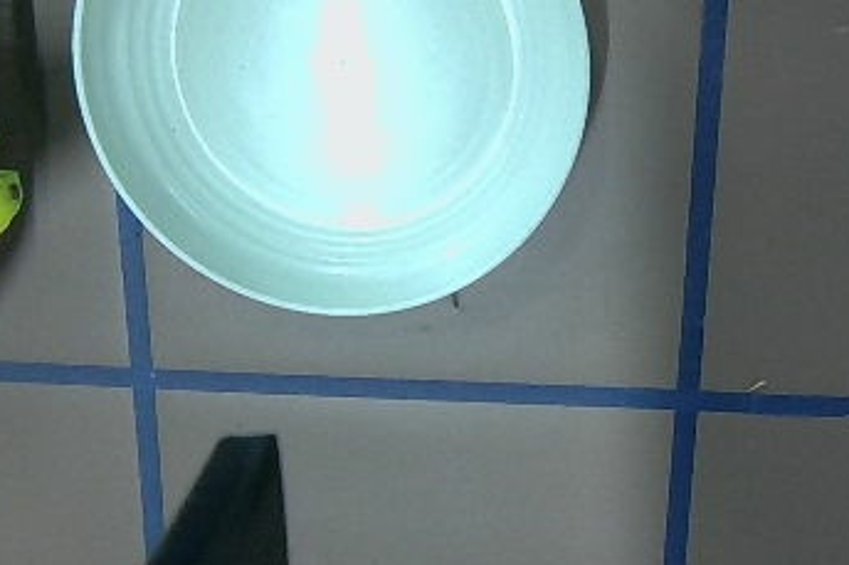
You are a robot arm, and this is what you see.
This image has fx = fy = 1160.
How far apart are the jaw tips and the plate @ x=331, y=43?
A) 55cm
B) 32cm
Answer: B)
